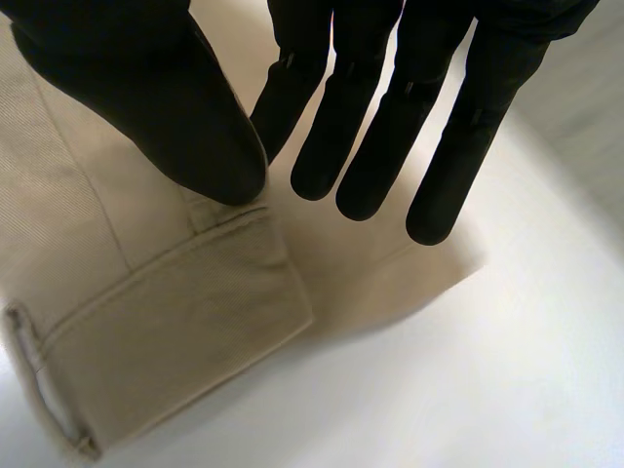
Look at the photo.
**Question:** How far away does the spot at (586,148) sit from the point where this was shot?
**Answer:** 60 centimetres

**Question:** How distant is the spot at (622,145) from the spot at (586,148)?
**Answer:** 4 centimetres

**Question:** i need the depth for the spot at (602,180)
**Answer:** 59 centimetres

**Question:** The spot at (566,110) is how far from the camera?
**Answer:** 60 centimetres

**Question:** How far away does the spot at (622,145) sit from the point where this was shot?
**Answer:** 56 centimetres

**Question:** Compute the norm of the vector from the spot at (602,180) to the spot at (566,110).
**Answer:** 12 centimetres

